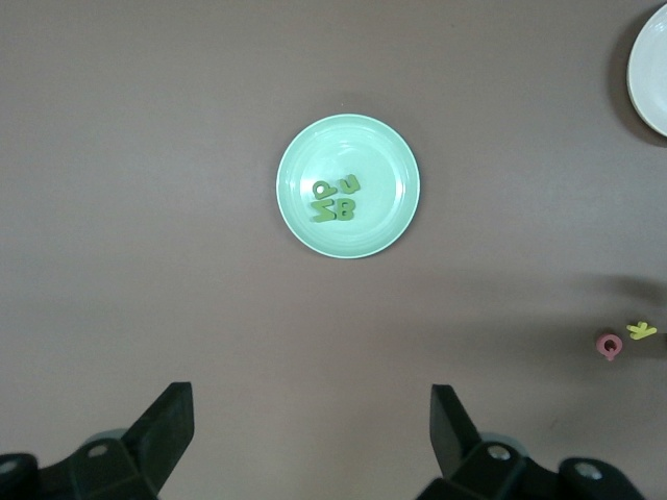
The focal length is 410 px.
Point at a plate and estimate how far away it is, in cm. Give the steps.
Pixel: (348, 174)
Endpoints: (276, 186), (419, 186)
Size in the image = 419 - 276 = 143 px
Real size ≈ 19.9 cm
Distance = focal length · real size / size in the image = 410 · 19.9 / 143 = 57.1 cm
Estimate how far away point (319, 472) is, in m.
0.627
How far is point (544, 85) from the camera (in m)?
0.564
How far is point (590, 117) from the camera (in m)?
0.565
